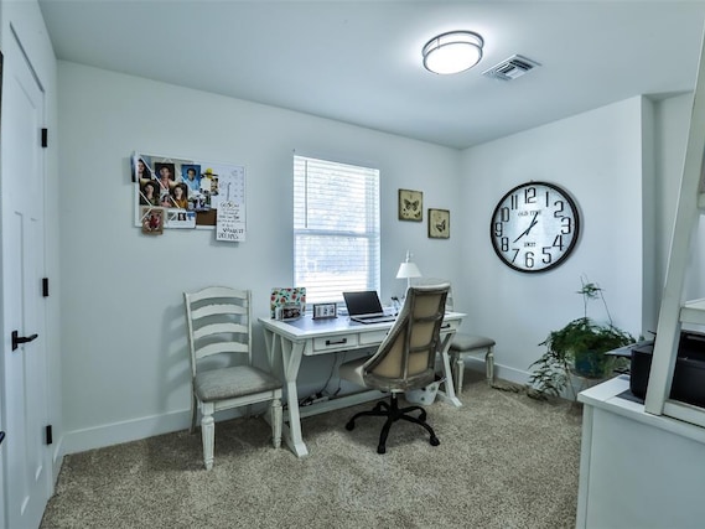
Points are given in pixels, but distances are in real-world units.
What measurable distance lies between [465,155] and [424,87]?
162 centimetres

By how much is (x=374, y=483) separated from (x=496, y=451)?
83 centimetres

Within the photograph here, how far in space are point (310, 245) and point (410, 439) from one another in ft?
5.38

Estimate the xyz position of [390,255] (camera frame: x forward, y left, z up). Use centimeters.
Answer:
(342, -37, 8)

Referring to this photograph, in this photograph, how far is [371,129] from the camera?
329 cm

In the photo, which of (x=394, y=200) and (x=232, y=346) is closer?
(x=232, y=346)

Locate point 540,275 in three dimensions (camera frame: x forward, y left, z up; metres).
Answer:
(3.31, -1.73, -0.10)

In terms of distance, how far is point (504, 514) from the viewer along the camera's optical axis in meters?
1.66

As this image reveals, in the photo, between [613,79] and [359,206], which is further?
[359,206]

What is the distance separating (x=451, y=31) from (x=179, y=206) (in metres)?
1.97

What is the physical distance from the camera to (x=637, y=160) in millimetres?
2717

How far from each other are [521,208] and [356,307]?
6.25 feet

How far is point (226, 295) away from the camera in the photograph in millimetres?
2504

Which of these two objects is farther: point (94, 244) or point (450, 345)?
point (450, 345)

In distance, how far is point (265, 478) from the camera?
1.89m

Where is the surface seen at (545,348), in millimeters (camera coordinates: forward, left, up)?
(3253, -1742, -762)

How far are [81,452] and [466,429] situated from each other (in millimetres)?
2472

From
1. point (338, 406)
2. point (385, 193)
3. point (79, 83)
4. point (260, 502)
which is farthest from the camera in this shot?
point (385, 193)

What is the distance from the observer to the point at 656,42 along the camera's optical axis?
202 centimetres

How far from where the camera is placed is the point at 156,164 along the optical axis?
91.3 inches

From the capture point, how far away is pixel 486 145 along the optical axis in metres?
3.73

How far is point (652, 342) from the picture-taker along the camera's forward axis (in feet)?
3.95

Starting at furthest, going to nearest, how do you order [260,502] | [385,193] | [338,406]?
[385,193] → [338,406] → [260,502]
